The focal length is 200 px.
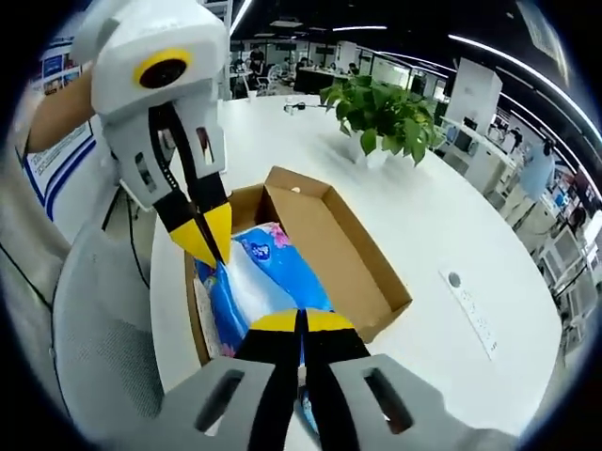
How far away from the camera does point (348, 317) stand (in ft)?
0.727

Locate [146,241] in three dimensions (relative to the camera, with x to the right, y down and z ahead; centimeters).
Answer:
(-124.2, 15.3, 121.9)

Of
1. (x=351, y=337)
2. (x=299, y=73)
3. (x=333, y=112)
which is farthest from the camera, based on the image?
(x=299, y=73)

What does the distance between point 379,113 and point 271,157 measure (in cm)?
35.9

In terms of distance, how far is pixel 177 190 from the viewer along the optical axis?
108 millimetres

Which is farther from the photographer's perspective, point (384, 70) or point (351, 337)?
point (384, 70)

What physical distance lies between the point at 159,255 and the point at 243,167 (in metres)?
0.350

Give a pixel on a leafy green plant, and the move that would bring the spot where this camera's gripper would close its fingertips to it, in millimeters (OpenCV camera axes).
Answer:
[386,113], offset (210, -343, 306)

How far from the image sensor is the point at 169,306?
0.869ft

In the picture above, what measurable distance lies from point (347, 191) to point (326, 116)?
68.5cm

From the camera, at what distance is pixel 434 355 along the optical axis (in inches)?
9.01

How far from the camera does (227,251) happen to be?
0.139m

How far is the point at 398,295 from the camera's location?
284 mm

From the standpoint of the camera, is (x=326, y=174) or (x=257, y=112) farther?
(x=257, y=112)

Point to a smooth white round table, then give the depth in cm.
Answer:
[423, 225], 44.7 cm

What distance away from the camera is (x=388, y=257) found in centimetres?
37.4

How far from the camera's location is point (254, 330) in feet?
0.256

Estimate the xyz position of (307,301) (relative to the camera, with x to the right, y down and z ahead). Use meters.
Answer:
(0.004, 0.056, 0.132)

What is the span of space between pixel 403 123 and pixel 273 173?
375mm
